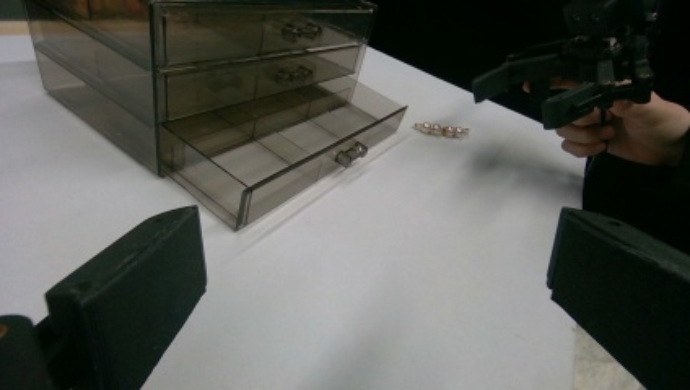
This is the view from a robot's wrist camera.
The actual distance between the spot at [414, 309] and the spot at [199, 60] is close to 19.1 cm.
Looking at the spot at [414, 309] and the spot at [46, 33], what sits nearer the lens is the spot at [414, 309].
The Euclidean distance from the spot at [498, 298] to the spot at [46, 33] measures 34.7 cm.
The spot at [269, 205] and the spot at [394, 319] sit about 10.2 cm from each other.
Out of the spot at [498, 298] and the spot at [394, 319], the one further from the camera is the spot at [498, 298].
